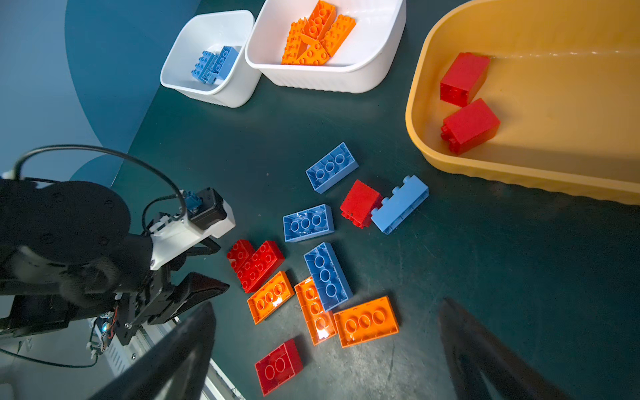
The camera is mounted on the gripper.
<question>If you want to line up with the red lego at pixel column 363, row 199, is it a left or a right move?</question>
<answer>Right</answer>
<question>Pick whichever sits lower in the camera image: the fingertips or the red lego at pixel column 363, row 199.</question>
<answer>The fingertips</answer>
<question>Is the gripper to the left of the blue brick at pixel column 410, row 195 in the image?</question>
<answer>Yes</answer>
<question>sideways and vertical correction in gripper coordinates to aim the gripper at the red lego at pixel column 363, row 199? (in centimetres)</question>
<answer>5.0 cm right, 3.5 cm down</answer>
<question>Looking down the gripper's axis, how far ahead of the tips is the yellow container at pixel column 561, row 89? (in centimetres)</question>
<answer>~18.9 cm</answer>
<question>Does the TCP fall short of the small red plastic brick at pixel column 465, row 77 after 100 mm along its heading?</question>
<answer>Yes</answer>
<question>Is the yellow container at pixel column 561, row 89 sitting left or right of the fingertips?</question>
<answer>Right</answer>
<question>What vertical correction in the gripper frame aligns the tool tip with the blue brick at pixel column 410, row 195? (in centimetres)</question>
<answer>2.1 cm down</answer>
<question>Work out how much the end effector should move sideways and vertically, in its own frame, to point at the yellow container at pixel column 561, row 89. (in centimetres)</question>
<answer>24.7 cm right, 7.3 cm up</answer>
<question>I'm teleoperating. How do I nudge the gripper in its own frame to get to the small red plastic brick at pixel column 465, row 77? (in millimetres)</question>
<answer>159 mm right, 83 mm up, 212 mm forward</answer>
